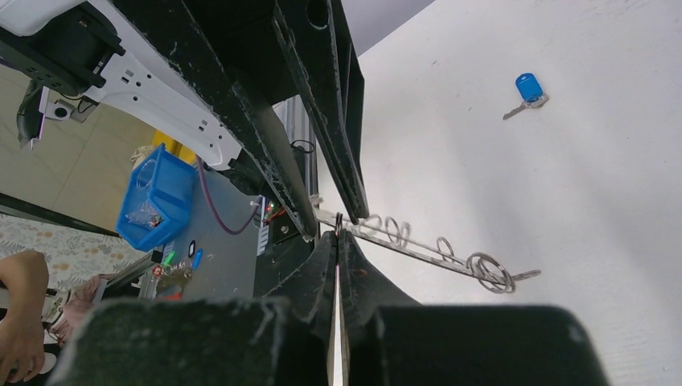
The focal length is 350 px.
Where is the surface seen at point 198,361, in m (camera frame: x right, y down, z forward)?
(-0.012, 0.014, 0.030)

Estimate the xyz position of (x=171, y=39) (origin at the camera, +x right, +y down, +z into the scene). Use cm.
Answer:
(-5.8, -5.3, 11.7)

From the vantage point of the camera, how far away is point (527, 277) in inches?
13.12

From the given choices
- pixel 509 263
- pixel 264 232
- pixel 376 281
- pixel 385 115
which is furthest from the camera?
pixel 264 232

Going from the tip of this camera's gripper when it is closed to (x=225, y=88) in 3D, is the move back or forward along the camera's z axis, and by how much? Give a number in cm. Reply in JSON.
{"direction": "back", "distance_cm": 2.1}

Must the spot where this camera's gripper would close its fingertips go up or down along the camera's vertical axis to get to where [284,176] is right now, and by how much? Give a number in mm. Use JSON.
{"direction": "up", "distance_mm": 26}

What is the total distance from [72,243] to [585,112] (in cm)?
271.3

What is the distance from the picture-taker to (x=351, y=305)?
7.2cm

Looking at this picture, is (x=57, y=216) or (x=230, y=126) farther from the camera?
(x=57, y=216)

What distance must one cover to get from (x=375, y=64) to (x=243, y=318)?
687 millimetres

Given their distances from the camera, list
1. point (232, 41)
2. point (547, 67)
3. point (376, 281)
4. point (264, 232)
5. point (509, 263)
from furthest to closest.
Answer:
point (264, 232) > point (547, 67) > point (509, 263) > point (232, 41) > point (376, 281)

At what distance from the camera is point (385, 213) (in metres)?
0.482

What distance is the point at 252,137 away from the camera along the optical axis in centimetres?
13.6

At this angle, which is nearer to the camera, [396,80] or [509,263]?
[509,263]

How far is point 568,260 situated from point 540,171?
0.332ft

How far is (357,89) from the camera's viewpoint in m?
0.174

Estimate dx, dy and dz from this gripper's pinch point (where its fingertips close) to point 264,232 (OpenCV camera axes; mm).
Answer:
(-140, 48, 492)

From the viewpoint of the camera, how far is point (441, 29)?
0.583 meters

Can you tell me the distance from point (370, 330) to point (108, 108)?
137.70 inches

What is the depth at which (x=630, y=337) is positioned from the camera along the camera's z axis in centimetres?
26.9

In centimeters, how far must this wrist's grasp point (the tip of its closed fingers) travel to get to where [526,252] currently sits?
27.2

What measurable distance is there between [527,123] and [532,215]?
0.391 ft

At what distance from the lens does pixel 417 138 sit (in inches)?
19.91

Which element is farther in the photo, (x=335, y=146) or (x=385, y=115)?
(x=385, y=115)

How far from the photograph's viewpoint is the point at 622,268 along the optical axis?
0.290 metres

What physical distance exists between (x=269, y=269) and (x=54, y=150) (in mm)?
2643

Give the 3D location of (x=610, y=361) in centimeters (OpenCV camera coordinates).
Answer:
(21.1, 13.0, 27.0)
